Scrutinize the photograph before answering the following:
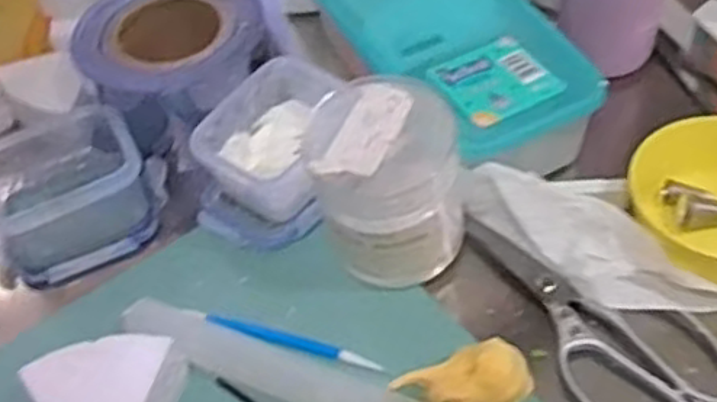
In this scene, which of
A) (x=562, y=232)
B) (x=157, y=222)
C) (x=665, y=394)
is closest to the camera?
(x=665, y=394)

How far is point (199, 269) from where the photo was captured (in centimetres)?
56.3

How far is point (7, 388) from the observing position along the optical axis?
516 millimetres

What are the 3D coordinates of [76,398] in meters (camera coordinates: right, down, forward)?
(-0.150, 0.105, 0.460)

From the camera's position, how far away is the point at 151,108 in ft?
2.006

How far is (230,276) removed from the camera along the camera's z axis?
556mm

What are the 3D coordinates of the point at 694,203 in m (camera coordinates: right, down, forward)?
(0.218, 0.002, 0.542)

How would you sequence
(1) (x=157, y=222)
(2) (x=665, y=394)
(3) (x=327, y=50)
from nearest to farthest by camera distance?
(2) (x=665, y=394)
(1) (x=157, y=222)
(3) (x=327, y=50)

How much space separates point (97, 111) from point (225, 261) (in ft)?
0.463

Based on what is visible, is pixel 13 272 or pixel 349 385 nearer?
pixel 349 385

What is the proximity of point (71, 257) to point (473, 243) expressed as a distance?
10.53 inches

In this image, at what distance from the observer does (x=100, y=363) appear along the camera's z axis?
0.470 meters

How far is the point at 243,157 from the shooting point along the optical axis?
0.578 meters

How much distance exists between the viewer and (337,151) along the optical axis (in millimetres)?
474

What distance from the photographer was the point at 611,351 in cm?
49.0

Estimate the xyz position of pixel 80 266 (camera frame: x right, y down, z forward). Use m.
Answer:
(-0.184, 0.043, 0.570)

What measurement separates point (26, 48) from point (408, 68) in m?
0.297

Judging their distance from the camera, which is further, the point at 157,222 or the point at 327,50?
the point at 327,50

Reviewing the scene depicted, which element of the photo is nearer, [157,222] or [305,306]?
[305,306]

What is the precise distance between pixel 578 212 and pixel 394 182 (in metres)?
0.128

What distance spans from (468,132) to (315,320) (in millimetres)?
150

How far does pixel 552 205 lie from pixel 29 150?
354 mm

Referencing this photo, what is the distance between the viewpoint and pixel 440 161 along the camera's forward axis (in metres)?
0.471
